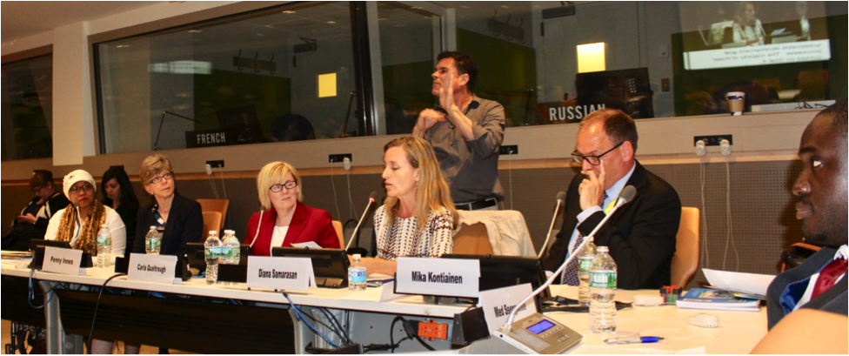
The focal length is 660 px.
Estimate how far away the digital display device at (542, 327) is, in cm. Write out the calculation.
Edge pixels: (526, 329), (555, 324)
Actual size ≈ 5.9 cm
Apparent size = sqrt((555 - 526)^2 + (329 - 324)^2) = 29 px
Distance = focal length * actual size / apparent size = 660 * 5.9 / 29 = 134.3 cm
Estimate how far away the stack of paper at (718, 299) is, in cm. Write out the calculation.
Edge pixels: (678, 298), (761, 301)
Actual size ≈ 22.7 cm
Apparent size = sqrt((761 - 678)^2 + (301 - 298)^2) = 83 px
Distance = focal length * actual size / apparent size = 660 * 22.7 / 83 = 180.5 cm
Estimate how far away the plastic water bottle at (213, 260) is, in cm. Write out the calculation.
Edge pixels: (212, 230), (212, 284)
Actual size ≈ 20.4 cm
Apparent size = 284 - 230 = 54 px
Distance = focal length * actual size / apparent size = 660 * 20.4 / 54 = 249.3 cm
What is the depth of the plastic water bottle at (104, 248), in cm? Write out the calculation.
Edge pixels: (103, 223), (105, 268)
Actual size ≈ 21.6 cm
Apparent size = sqrt((105 - 103)^2 + (268 - 223)^2) = 45 px
Distance = focal length * actual size / apparent size = 660 * 21.6 / 45 = 316.8 cm
